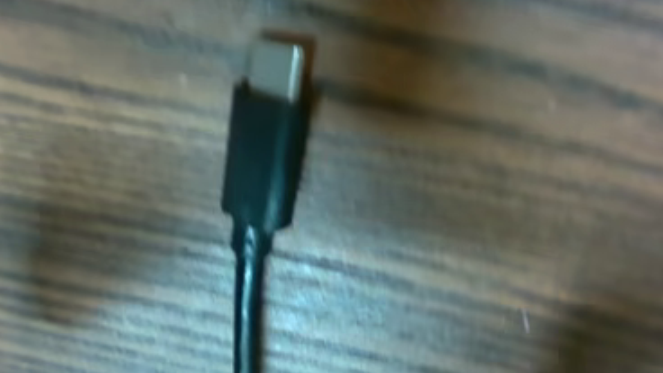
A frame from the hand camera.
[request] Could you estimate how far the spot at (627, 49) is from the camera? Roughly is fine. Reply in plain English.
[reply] The spot at (627, 49) appears at a camera distance of 0.09 m.
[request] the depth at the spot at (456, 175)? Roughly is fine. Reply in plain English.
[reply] The range from the camera to the spot at (456, 175) is 0.09 m.
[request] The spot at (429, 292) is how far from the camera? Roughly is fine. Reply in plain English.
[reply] The spot at (429, 292) is at a depth of 0.10 m.
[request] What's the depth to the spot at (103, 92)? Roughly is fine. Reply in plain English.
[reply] The distance between the lens and the spot at (103, 92) is 0.09 m.
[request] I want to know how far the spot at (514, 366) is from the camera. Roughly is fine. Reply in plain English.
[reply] The distance from the camera to the spot at (514, 366) is 0.11 m.
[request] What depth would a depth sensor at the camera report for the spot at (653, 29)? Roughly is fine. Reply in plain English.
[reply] The range from the camera to the spot at (653, 29) is 0.08 m.
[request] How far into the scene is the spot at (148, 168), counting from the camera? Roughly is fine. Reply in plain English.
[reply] Relative to the camera, the spot at (148, 168) sits at a depth of 0.09 m.
